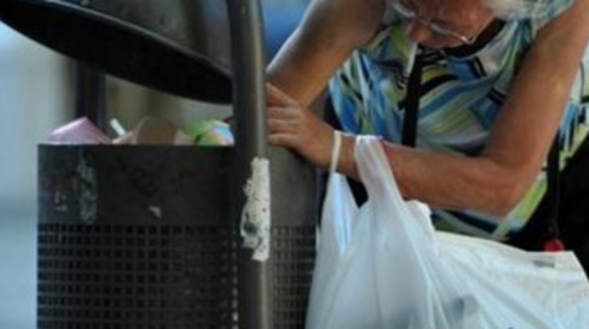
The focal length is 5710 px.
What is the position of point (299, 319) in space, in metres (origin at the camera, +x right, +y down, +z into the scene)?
(0.01, 0.24, 8.78)

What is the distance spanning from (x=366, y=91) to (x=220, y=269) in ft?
3.85

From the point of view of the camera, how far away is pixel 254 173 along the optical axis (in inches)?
328

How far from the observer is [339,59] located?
356 inches

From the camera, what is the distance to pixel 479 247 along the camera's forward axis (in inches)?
357

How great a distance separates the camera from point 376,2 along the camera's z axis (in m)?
8.99

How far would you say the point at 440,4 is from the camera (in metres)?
8.60

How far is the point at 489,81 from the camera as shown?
9.15 meters

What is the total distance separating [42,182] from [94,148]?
0.21 metres

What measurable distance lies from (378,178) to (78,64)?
0.83 meters

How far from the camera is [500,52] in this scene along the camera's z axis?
29.7 ft

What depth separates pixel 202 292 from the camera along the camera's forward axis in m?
8.45

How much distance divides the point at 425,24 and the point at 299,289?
1.51 feet

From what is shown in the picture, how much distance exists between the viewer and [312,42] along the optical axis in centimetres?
902

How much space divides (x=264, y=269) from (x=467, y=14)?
54cm

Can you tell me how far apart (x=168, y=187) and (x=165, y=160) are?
0.13ft

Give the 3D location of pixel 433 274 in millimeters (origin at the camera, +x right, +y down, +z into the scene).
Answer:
(215, 169, 8794)

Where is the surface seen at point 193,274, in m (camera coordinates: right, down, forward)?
(-0.15, 0.16, 8.44)
